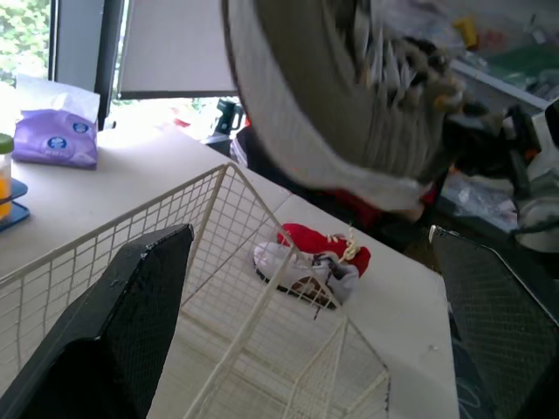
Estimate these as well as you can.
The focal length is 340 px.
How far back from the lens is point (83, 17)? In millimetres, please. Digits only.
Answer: 893
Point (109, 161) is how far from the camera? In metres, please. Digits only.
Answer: 0.647
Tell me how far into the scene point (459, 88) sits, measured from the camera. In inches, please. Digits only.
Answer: 11.5
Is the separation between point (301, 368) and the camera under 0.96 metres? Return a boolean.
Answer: true
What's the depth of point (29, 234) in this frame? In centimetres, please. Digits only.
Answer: 43.3
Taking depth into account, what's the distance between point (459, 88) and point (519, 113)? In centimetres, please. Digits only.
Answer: 5.0
